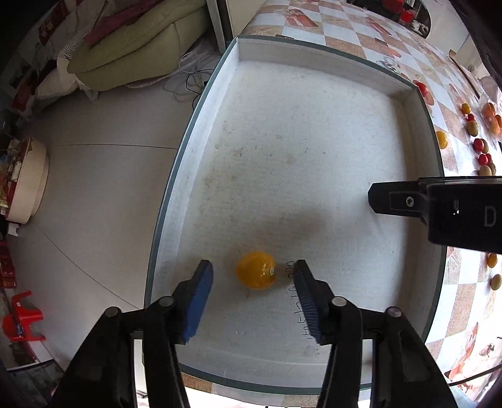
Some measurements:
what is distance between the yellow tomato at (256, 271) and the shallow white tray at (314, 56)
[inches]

8.2 in

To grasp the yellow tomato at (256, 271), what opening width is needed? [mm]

24 mm

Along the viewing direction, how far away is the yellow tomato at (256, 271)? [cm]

11.0 cm

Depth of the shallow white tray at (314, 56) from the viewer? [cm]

14.4 cm

